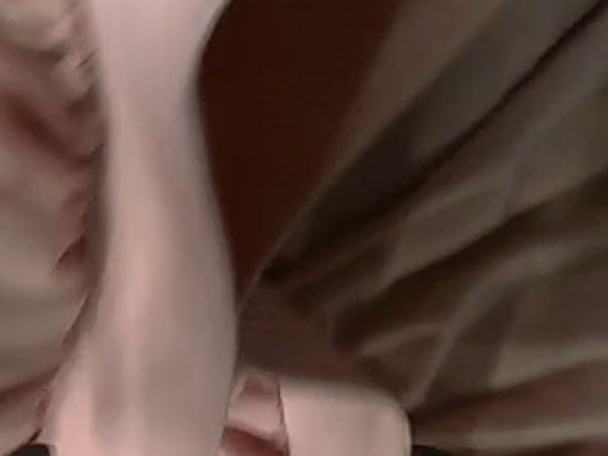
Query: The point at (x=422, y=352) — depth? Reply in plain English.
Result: The point at (x=422, y=352) lies at roughly 7.3in from the camera.
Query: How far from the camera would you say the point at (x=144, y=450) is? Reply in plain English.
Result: In this image, the depth of the point at (x=144, y=450) is roughly 5.3in.
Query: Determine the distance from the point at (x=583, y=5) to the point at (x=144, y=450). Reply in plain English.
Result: The distance separating the point at (x=583, y=5) and the point at (x=144, y=450) is roughly 4.6in.
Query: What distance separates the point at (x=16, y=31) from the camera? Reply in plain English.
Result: From where the picture was taken, the point at (x=16, y=31) is about 4.2in away.
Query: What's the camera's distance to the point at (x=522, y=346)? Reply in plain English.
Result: The point at (x=522, y=346) appears at a camera distance of 7.2in.
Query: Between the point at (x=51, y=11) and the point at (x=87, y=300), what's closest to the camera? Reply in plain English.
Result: Looking at the point at (x=51, y=11) and the point at (x=87, y=300), what sits nearer the lens is the point at (x=51, y=11).
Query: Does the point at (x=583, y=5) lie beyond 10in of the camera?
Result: no
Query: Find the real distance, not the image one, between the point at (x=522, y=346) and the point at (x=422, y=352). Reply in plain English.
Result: The 3D distance between the point at (x=522, y=346) and the point at (x=422, y=352) comes to 0.8in.
